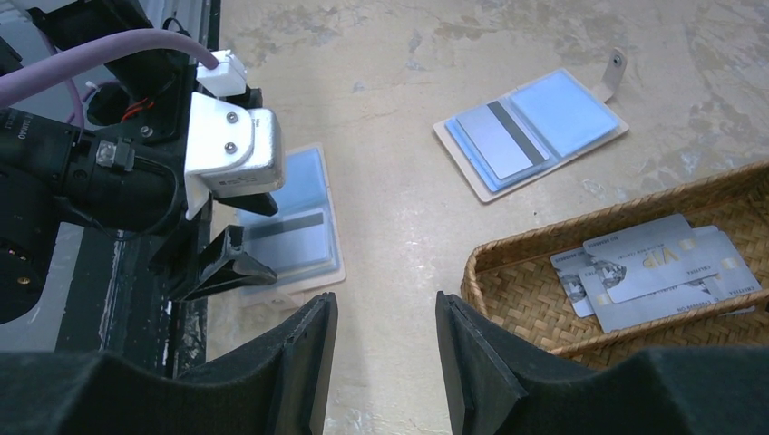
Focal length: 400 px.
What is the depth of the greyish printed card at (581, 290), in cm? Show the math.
Real span ≈ 5.3 cm
Edges: (568, 251), (589, 315)
Span in pixels = sqrt((589 - 568)^2 + (315 - 251)^2) = 67 px
Depth = focal length * real span / span in pixels = 400 * 5.3 / 67 = 31.6 cm
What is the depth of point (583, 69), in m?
0.420
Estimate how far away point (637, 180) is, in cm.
35.3
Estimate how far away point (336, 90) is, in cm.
46.7
